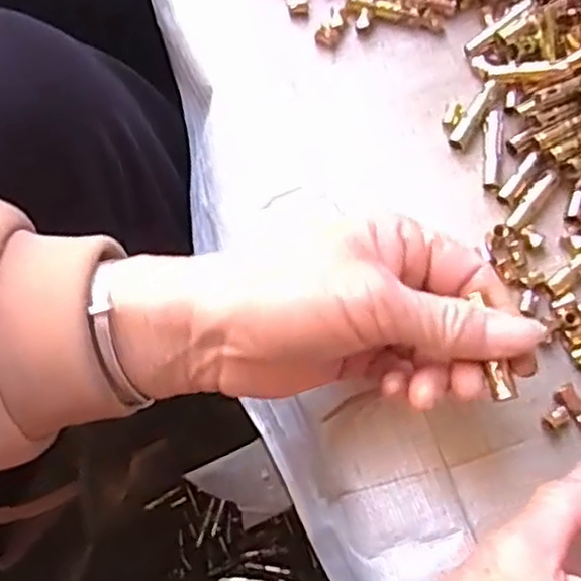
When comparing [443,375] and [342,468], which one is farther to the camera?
[342,468]

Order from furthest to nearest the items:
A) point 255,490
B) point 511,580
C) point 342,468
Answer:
point 255,490 > point 342,468 > point 511,580

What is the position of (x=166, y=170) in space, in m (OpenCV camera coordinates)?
(-0.066, -0.064, 0.397)

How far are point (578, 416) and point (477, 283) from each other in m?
0.087

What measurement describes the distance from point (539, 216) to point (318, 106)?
0.398 ft

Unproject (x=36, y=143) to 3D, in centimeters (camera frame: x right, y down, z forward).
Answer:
(-12.1, -7.0, 35.5)

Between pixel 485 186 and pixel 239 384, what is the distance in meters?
0.158

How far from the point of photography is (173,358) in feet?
0.905

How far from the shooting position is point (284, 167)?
361mm

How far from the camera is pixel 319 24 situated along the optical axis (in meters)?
0.383

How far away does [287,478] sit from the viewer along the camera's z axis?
14.77 inches

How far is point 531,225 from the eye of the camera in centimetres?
34.5

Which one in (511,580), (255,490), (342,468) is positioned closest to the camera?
(511,580)

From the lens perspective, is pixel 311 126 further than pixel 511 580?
Yes

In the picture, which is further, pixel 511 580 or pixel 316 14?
pixel 316 14

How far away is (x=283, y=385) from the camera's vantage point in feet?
0.954

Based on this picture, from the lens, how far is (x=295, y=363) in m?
0.276

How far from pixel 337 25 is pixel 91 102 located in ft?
0.433

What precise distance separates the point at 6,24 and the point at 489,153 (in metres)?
0.229

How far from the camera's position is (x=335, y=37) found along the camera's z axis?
383 mm

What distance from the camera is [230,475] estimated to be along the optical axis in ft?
1.208

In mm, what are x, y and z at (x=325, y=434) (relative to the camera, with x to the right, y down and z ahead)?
(16, 66, 338)

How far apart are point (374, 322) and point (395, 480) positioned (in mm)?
98
